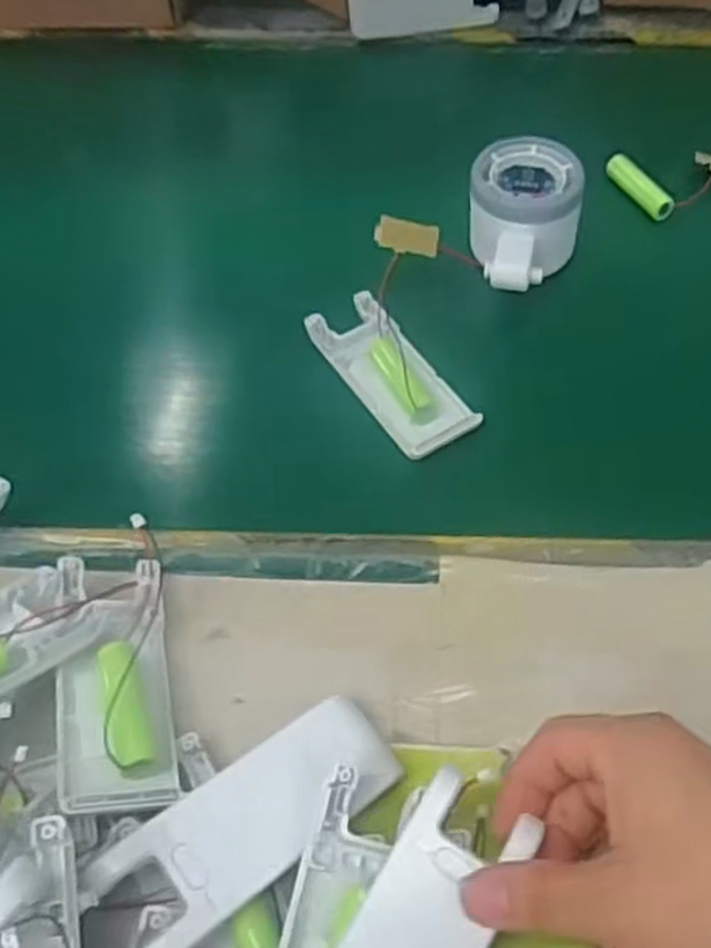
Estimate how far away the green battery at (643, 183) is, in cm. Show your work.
Edges: (608, 159), (670, 215)
Actual size: about 4.9 cm
Size in the image = sqrt((670 - 608)^2 + (215 - 159)^2) = 84 px
Focal length: about 890 px
Depth = focal length * actual size / size in the image = 890 * 4.9 / 84 = 51.9 cm
